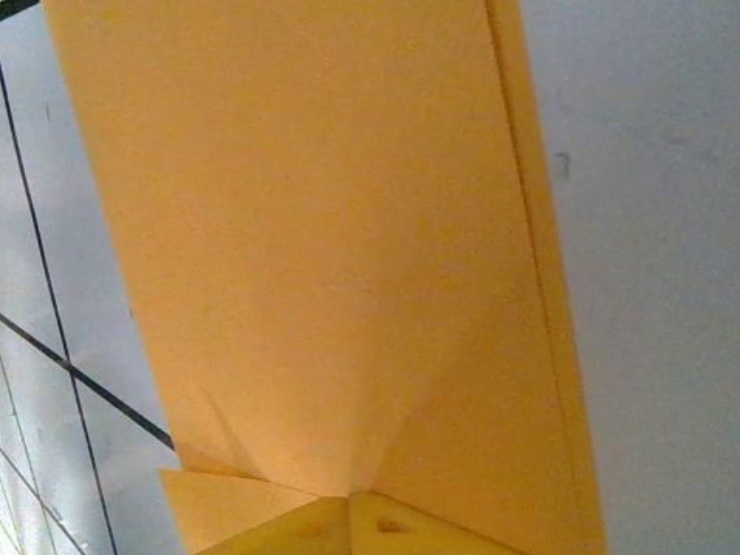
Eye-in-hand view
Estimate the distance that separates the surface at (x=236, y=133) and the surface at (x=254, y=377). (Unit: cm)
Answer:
They're about 4.1 centimetres apart.
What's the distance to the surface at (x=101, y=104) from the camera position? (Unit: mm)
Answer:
117 millimetres.
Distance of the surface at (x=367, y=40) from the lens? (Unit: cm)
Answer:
The surface at (x=367, y=40) sits about 6.7 centimetres away.
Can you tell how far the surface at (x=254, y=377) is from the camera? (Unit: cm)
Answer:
I'd estimate 10.3 centimetres.
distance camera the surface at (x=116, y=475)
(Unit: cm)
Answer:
About 17.9 centimetres.
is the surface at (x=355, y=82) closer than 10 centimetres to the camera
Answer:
yes
